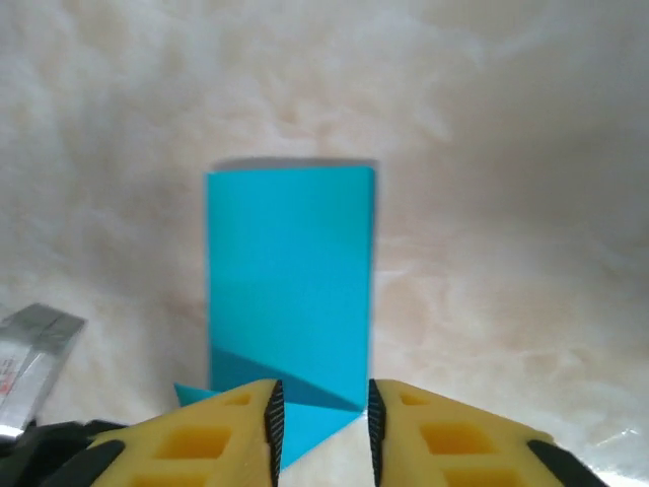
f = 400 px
Is point x=212, y=377 nearer the camera than point x=283, y=168, or is it the reverse? -> Point x=283, y=168
How far off is point x=249, y=435 from whoever took this picture (m)? -> 0.066 metres
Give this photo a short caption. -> Folded blue paper below a gripper
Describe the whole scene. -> A bright blue sheet, folded over at its lower end, lies on a beige marbled surface. Two yellow gripper fingers with black tips reach in from the bottom edge. Part of a shiny silver object shows at the left edge.
Which is closest to the camera between the paper located at x=290, y=274 and point x=145, y=353? -> The paper located at x=290, y=274
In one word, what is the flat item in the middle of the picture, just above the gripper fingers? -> Paper
